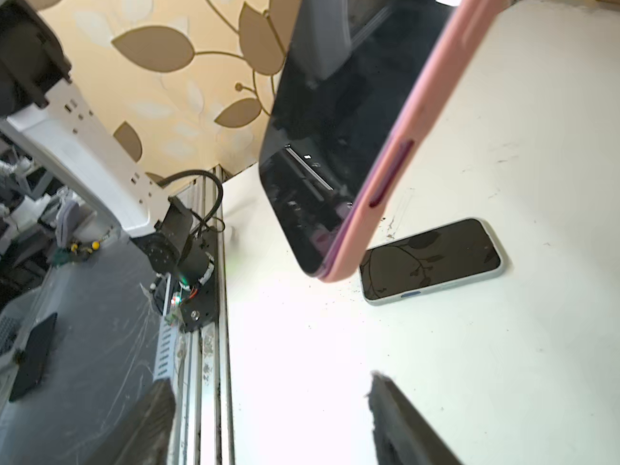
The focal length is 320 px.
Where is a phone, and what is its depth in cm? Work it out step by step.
Pixel: (430, 258)
Endpoints: (419, 233), (436, 288)
Size in pixels = sqrt((436 - 419)^2 + (288 - 233)^2) = 58 px
True size ≈ 6.7 cm
Distance from the camera = focal length * true size / size in pixels = 320 * 6.7 / 58 = 37.0 cm
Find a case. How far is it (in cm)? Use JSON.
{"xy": [441, 85], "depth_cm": 7.9}
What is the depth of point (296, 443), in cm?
33.1
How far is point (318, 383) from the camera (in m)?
0.36
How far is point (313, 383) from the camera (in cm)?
35.9
